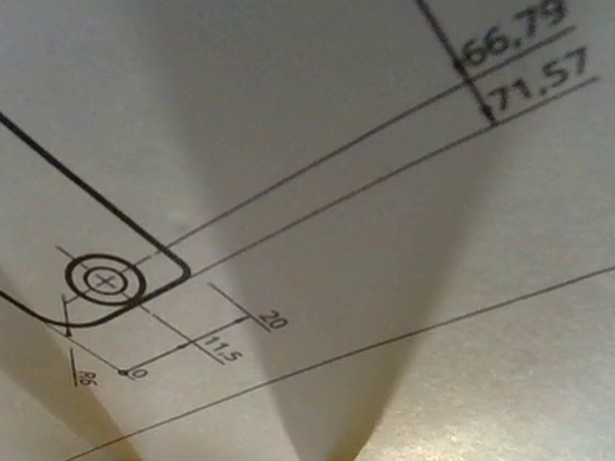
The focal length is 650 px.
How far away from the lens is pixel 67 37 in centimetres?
4.8

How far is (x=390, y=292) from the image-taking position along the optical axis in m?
0.064

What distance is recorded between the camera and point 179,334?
0.221 feet

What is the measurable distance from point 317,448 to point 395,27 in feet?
0.182

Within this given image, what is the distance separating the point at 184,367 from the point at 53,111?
0.109 ft

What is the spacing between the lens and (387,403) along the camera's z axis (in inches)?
3.06

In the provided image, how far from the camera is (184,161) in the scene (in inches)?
2.12

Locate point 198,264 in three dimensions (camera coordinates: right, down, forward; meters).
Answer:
(-0.010, 0.003, 0.061)

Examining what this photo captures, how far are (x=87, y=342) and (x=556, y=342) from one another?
0.049 m

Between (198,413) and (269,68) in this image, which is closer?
(269,68)

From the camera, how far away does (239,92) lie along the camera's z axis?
51mm

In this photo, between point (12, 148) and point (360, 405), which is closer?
point (12, 148)

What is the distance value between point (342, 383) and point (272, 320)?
0.014 m

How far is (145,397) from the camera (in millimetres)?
75

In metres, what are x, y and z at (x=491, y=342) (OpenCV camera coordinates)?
(0.019, 0.012, 0.070)

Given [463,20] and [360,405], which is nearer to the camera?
[463,20]

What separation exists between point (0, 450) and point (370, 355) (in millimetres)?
51

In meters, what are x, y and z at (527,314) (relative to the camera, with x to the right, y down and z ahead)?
(0.022, 0.008, 0.067)

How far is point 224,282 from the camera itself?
0.204 ft

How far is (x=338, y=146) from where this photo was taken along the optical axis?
55 millimetres

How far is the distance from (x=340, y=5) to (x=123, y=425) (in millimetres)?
57
